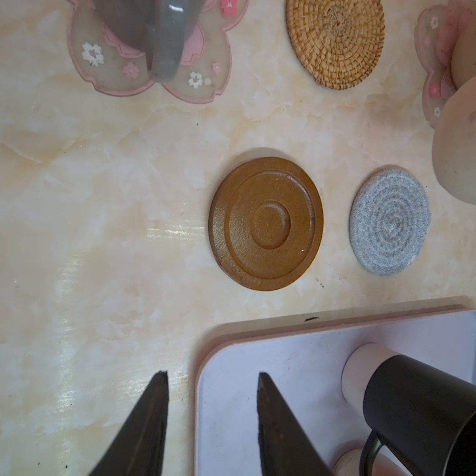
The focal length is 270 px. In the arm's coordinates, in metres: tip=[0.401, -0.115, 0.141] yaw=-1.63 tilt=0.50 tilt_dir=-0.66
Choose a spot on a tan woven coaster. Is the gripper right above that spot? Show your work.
Tan woven coaster: at (334, 28)
Where the gripper would land: (162, 289)
Offset right in the image: about 0.158 m
Offset up in the image: about 0.216 m
Image right, in the arm's axes = (cos(yaw), sin(yaw)) = (cos(-1.63), sin(-1.63)) = (-0.059, -0.998)
Image up, in the arm's axes = (-sin(yaw), cos(yaw)) = (0.998, -0.059)
Move = offset right * image right + offset up * image up = 0.158 * (-0.059, -0.998) + 0.216 * (0.998, -0.059) = (0.206, -0.170) m
New position = tip + move = (0.401, -0.115) + (0.206, -0.170) = (0.607, -0.285) m
Length of the move = sqrt(0.206^2 + (-0.170)^2) = 0.267 m
Lined up (within 0.02 m)? 0.267 >= 0.02, so no
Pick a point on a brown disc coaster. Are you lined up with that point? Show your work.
Brown disc coaster: at (266, 210)
Where the gripper would land: (162, 289)
Offset right in the image: about 0.092 m
Offset up in the image: about 0.061 m
Image right, in the arm's axes = (cos(yaw), sin(yaw)) = (cos(-1.63), sin(-1.63)) = (-0.059, -0.998)
Image up, in the arm's axes = (-sin(yaw), cos(yaw)) = (0.998, -0.059)
Move = offset right * image right + offset up * image up = 0.092 * (-0.059, -0.998) + 0.061 * (0.998, -0.059) = (0.055, -0.095) m
New position = tip + move = (0.401, -0.115) + (0.055, -0.095) = (0.456, -0.210) m
Length of the move = sqrt(0.055^2 + (-0.095)^2) = 0.110 m
Lined up (within 0.02 m)? 0.110 >= 0.02, so no
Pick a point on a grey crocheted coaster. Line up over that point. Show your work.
Grey crocheted coaster: at (390, 215)
Where the gripper would land: (162, 289)
Offset right in the image: about 0.236 m
Offset up in the image: about 0.056 m
Image right, in the arm's axes = (cos(yaw), sin(yaw)) = (cos(-1.63), sin(-1.63)) = (-0.059, -0.998)
Image up, in the arm's axes = (-sin(yaw), cos(yaw)) = (0.998, -0.059)
Move = offset right * image right + offset up * image up = 0.236 * (-0.059, -0.998) + 0.056 * (0.998, -0.059) = (0.042, -0.239) m
New position = tip + move = (0.401, -0.115) + (0.042, -0.239) = (0.443, -0.354) m
Length of the move = sqrt(0.042^2 + (-0.239)^2) = 0.243 m
Lined up to begin with (within 0.02 m)? 0.243 >= 0.02, so no
